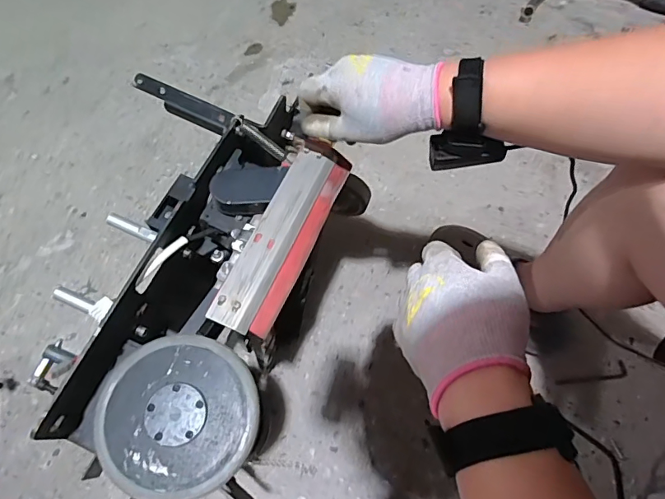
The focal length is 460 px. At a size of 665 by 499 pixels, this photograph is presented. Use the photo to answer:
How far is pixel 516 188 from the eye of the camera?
3.298 ft

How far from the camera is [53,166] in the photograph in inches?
40.94

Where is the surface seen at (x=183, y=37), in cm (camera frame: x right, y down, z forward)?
(-39.4, -56.2, 122.7)

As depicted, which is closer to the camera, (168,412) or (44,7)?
(168,412)

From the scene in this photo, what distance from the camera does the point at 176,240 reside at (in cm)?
48.6

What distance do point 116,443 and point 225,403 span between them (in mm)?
98

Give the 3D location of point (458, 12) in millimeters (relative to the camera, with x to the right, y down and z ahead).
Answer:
(343, -643, 1258)

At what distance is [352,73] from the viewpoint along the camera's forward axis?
16.59 inches

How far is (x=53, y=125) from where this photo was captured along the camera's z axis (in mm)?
1108

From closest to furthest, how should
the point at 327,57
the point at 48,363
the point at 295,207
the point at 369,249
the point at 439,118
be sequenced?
1. the point at 439,118
2. the point at 295,207
3. the point at 48,363
4. the point at 369,249
5. the point at 327,57

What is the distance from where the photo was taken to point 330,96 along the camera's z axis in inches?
17.04

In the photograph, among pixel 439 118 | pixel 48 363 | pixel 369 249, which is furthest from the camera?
pixel 369 249

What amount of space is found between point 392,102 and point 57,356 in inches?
20.68

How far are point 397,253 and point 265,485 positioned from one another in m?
0.48

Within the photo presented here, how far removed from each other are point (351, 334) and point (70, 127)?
2.741ft

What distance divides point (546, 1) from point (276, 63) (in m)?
0.77

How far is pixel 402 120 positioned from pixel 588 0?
121.2 cm

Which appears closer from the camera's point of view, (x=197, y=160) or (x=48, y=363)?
(x=48, y=363)

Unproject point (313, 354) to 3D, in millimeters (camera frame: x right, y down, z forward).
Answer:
(-33, 189, 832)

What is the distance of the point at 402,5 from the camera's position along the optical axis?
126.2 cm

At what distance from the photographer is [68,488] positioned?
749 millimetres

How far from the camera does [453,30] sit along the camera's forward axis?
1216mm

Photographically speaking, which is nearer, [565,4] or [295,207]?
[295,207]
